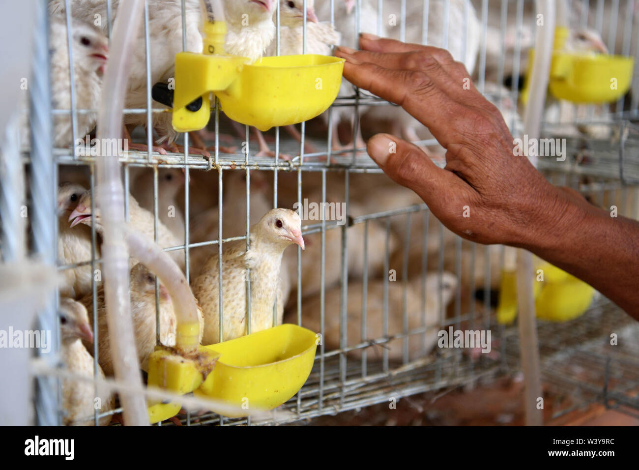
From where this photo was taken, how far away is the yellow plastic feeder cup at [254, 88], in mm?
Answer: 517mm
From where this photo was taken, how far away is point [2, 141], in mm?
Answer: 421mm
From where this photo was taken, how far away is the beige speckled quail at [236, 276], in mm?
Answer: 607mm
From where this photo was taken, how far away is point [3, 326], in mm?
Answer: 405mm
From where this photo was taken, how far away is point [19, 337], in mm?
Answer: 415mm
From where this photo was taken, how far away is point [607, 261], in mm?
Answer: 648mm
